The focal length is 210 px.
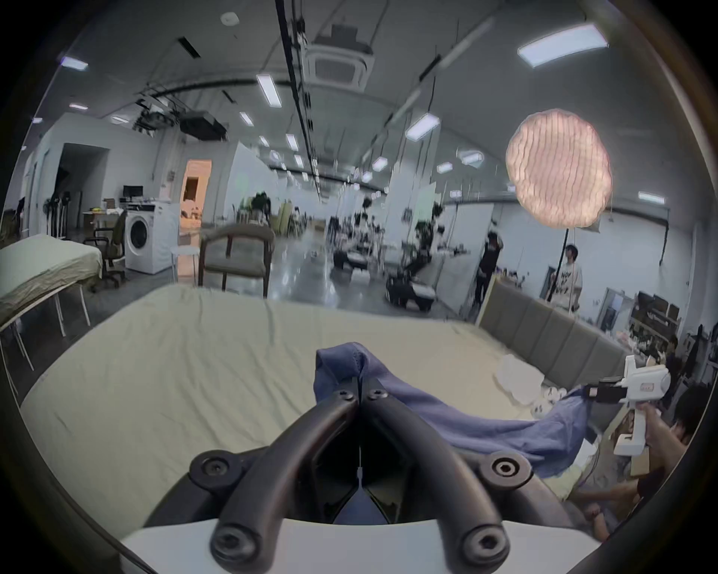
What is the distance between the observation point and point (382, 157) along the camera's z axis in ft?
21.519

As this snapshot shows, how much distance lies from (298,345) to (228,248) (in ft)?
5.123

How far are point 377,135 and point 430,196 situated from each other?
468.1cm

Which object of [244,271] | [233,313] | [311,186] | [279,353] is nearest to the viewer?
[279,353]

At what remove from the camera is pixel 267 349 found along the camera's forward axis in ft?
2.127

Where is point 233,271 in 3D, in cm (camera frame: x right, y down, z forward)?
(-96.7, -12.0, 144.2)

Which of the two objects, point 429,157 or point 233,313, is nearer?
point 233,313

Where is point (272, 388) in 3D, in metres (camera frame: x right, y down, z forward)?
(-0.234, 0.271, 0.495)

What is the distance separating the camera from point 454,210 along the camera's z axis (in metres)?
3.529

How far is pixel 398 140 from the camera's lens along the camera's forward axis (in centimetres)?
597.6

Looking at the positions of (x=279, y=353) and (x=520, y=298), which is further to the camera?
(x=520, y=298)

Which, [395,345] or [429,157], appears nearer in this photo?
[395,345]

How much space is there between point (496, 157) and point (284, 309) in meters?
8.896

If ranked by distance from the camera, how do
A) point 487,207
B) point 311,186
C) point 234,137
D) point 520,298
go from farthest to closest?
point 311,186
point 234,137
point 487,207
point 520,298

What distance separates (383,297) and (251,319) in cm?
260.4

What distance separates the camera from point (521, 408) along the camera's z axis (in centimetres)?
56.9

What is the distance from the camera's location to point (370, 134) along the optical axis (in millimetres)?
6746

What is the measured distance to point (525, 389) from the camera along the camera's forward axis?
0.624m

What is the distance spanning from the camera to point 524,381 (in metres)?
0.656

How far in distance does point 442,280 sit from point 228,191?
21.819 feet

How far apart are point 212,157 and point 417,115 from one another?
6730mm

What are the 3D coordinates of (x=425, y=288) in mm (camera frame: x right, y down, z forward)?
(956, 17, 2972)

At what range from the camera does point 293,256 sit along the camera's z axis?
461.4 centimetres
